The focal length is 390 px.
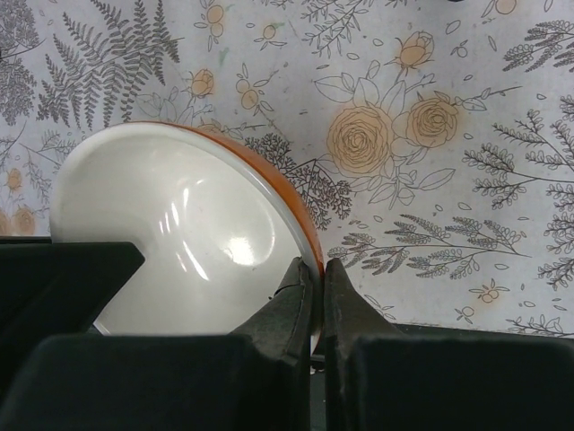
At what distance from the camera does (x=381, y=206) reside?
220 millimetres

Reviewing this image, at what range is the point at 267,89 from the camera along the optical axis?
24.5 cm

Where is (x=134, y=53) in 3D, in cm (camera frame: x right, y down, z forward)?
(-10.9, -11.7, 29.0)

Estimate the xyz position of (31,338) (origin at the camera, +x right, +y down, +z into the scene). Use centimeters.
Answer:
(-9.7, 4.7, 15.6)

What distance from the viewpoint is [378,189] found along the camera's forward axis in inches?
8.65

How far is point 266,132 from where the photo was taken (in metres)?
0.25

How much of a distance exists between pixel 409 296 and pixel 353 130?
10.1cm

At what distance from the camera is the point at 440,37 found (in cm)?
19.6

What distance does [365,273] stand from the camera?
228 mm

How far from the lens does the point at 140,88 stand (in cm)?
29.1

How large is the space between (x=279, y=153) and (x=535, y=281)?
0.16 meters

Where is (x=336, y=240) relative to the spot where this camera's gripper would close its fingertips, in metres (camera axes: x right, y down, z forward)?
(0.018, -0.005, 0.086)

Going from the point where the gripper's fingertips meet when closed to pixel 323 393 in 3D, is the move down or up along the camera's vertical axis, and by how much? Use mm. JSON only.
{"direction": "down", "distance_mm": 31}

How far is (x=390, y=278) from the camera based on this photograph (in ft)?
0.73

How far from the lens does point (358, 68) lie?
0.22 metres

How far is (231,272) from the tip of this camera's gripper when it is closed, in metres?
0.06

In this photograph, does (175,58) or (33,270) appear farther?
(175,58)

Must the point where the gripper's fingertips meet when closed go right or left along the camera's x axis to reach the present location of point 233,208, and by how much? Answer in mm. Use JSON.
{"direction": "left", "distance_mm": 37}

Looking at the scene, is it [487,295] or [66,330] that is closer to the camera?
[66,330]

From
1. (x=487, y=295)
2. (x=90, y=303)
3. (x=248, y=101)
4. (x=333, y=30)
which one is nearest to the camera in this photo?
(x=90, y=303)

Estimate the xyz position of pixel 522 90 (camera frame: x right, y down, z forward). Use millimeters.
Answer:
(116, -62, 182)

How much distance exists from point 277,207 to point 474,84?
0.450 feet

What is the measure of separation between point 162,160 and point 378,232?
12.4 cm

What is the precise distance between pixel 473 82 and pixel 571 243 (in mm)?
95

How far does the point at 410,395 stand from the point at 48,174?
0.38 meters

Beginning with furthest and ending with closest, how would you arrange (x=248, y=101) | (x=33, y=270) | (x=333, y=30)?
1. (x=248, y=101)
2. (x=333, y=30)
3. (x=33, y=270)

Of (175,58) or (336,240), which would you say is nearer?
(336,240)
